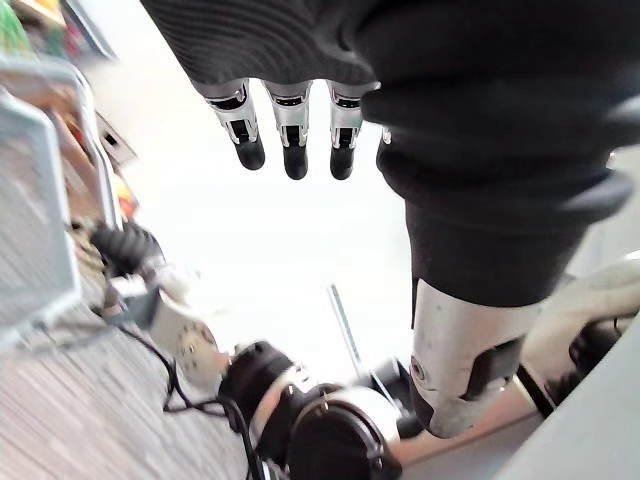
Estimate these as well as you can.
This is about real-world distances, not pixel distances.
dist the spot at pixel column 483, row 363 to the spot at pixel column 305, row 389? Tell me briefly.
0.186 m
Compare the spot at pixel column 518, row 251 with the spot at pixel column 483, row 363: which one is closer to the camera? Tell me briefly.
the spot at pixel column 518, row 251
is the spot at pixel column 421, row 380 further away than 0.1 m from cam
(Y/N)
Y
